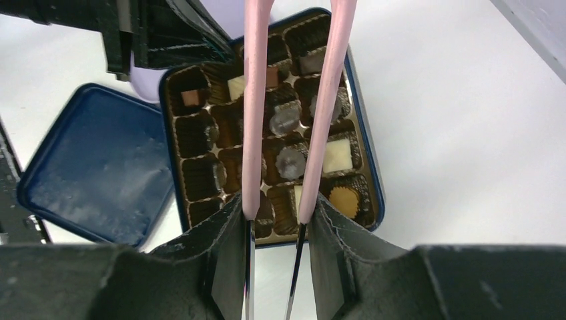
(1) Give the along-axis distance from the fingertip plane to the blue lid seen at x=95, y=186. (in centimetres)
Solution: 13.1 centimetres more.
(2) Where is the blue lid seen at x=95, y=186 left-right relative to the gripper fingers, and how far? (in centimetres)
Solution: About 24.4 centimetres left.
